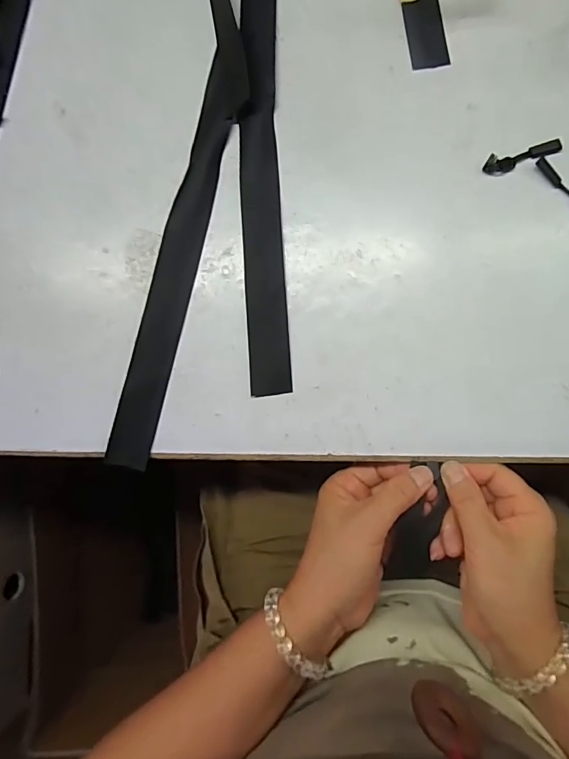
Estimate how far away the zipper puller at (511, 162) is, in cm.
33.8
